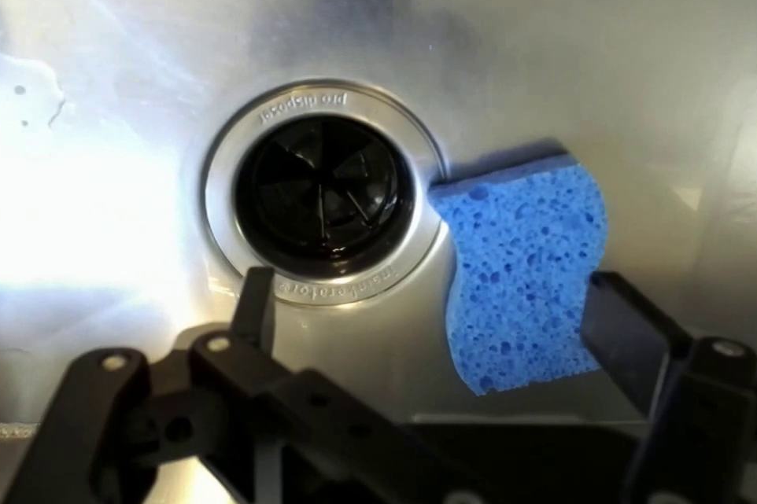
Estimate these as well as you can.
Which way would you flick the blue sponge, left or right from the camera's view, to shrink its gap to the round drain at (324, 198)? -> left
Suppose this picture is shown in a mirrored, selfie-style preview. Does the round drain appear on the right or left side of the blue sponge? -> right
